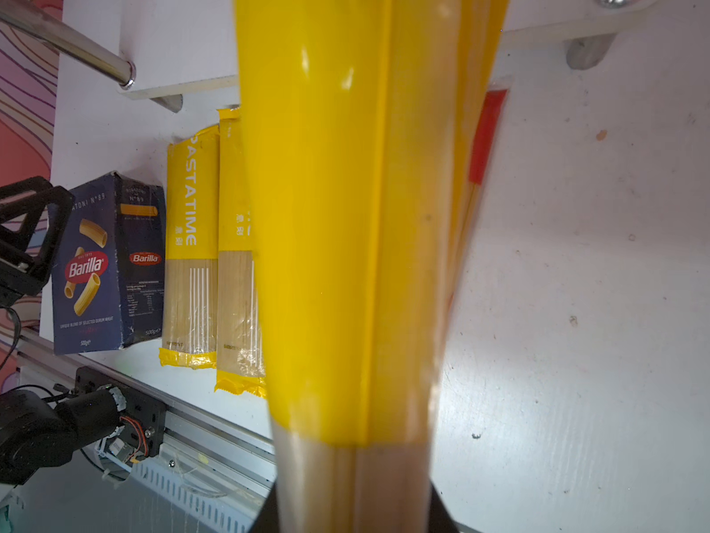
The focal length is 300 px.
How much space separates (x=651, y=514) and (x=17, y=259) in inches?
20.86

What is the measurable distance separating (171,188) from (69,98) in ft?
1.123

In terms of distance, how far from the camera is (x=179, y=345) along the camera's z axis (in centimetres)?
35.9

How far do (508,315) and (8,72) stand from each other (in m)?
0.850

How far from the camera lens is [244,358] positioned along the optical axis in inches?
12.82

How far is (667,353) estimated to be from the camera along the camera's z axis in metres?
0.223

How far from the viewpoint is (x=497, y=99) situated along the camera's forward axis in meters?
0.256

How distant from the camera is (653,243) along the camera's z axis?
8.90 inches

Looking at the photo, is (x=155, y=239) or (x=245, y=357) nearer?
(x=245, y=357)

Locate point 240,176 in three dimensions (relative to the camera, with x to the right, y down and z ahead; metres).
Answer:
(-0.129, -0.094, 0.329)

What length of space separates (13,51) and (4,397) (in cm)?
55.6

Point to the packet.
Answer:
(351, 276)

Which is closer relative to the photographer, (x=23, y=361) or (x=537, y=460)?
(x=537, y=460)

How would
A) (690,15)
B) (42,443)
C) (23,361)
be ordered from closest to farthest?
(690,15)
(42,443)
(23,361)

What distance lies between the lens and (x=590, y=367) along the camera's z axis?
23.9cm

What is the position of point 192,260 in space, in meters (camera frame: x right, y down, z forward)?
(-0.198, -0.007, 0.356)

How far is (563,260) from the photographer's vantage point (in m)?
0.245

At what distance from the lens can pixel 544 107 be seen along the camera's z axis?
9.86 inches
